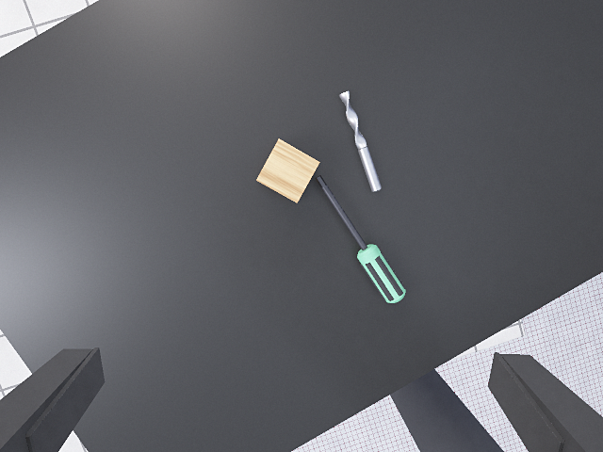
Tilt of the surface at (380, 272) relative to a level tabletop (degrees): 8
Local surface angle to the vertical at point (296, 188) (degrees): 90
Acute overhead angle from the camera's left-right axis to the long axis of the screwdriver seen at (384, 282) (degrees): 56
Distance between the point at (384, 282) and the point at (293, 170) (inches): 5.1
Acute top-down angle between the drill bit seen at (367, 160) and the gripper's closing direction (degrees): 69
